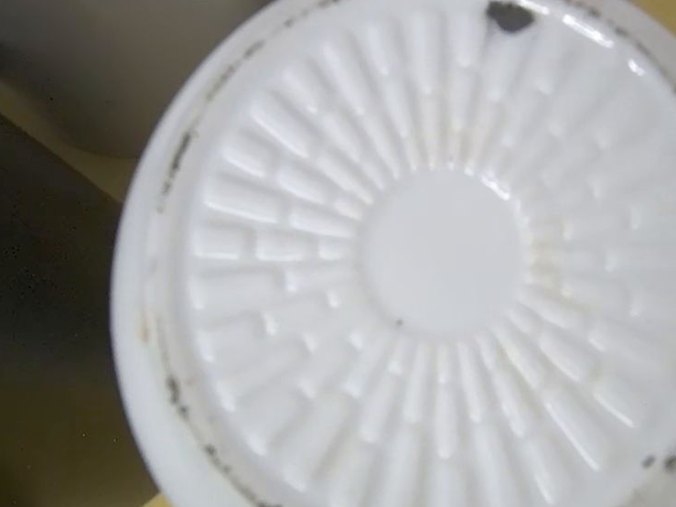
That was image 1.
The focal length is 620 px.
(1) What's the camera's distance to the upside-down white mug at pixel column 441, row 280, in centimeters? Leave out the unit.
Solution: 8.1
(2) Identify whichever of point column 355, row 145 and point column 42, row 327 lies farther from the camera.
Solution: point column 42, row 327
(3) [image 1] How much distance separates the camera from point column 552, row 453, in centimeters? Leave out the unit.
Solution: 6.9
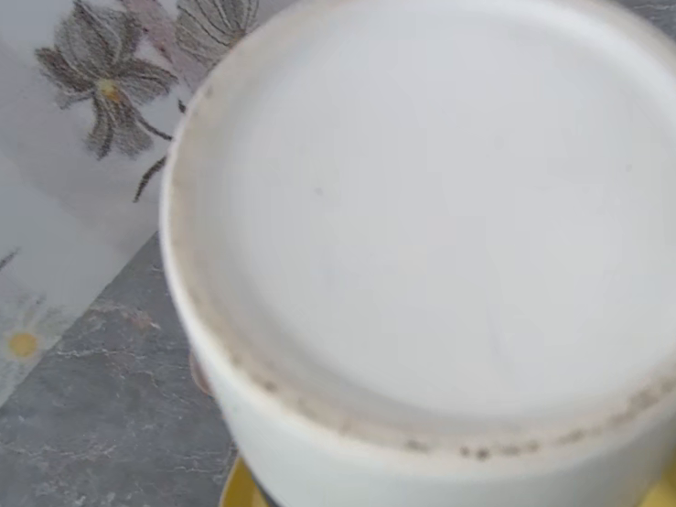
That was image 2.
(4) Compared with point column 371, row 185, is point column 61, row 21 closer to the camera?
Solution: no
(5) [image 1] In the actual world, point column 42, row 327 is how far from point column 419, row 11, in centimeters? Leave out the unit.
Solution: 7.5
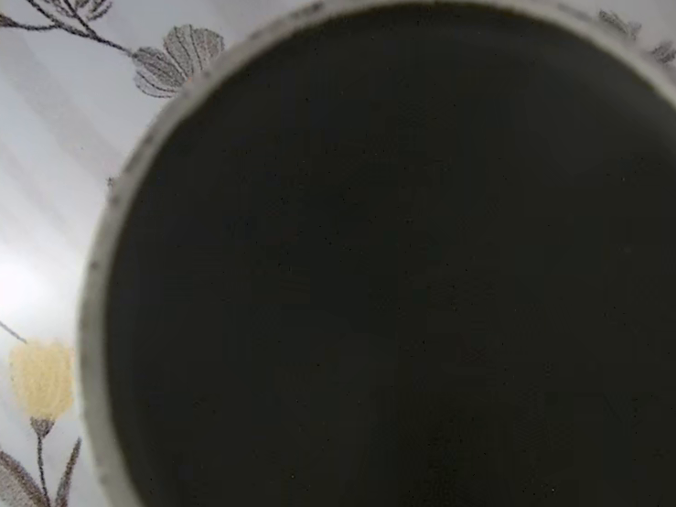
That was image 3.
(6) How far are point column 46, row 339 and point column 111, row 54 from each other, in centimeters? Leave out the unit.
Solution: 25.0
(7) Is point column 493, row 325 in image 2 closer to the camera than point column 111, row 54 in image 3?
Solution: yes
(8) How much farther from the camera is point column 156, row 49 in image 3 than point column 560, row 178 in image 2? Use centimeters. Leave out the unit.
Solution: 56.0
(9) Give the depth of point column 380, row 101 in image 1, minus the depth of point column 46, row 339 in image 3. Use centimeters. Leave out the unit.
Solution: -54.0
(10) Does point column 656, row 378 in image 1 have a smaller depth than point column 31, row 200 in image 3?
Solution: yes
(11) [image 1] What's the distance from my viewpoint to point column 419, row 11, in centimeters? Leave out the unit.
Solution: 8.9
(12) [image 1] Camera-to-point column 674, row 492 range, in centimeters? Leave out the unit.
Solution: 6.5
